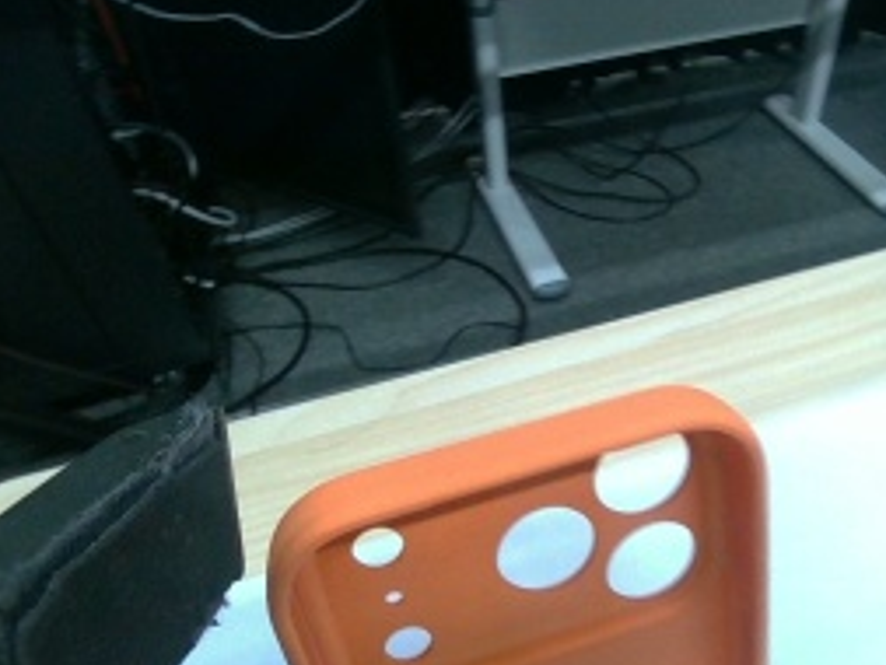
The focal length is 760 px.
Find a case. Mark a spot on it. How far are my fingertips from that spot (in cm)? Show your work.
Where the fingertips would meet: at (604, 436), depth ≈ 11.4 cm
Case: at (534, 649), depth ≈ 13.2 cm
Ahead = object depth − fingertip depth = 13.2 − 11.4 = 1.8 cm
Right of the fingertips ≈ -1.1 cm
Down from the fingertips ≈ 3.8 cm
Straight-line distance = √(ahead² + right² + down²) = √(1.8² + (-1.1)² + 3.8²) = 4.3 cm
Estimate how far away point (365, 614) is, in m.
0.118
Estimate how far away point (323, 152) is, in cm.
129.0
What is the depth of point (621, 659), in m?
0.138
